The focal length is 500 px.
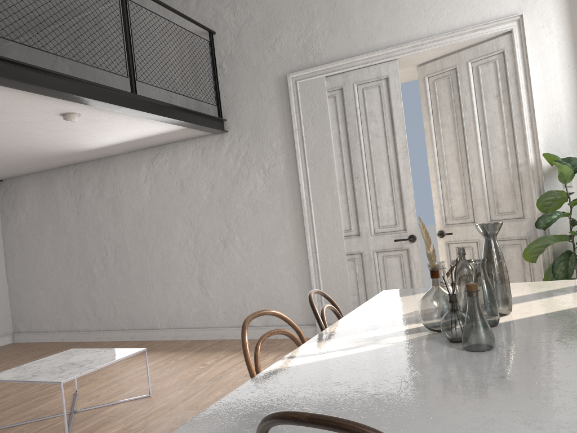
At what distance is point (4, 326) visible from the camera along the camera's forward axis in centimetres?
750

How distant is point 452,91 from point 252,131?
2.22 metres

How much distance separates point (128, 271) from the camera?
21.7ft

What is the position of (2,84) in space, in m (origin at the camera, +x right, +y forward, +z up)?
(-1.96, 3.43, 0.94)

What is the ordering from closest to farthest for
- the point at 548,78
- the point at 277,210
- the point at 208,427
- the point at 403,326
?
1. the point at 208,427
2. the point at 403,326
3. the point at 548,78
4. the point at 277,210

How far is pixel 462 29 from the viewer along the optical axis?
4749 mm

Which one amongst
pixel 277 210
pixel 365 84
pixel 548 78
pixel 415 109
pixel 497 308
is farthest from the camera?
pixel 415 109

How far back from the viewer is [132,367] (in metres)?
5.16

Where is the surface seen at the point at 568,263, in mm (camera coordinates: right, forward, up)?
(2255, 4028, -340)

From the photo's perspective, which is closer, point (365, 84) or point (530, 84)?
point (530, 84)

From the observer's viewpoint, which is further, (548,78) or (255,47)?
(255,47)

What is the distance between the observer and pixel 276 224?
5689 mm

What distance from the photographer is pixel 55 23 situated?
696 centimetres

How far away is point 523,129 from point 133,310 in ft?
16.7

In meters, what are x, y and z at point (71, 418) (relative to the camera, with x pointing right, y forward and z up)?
(-1.62, 3.74, -1.48)

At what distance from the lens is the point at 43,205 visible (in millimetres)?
7237

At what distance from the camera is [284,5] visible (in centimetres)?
556

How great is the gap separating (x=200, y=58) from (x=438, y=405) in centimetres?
559

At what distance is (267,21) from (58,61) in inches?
130

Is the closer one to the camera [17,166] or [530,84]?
[530,84]

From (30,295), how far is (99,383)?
11.3 feet

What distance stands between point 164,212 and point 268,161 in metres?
1.60

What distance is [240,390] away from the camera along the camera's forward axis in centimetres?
148
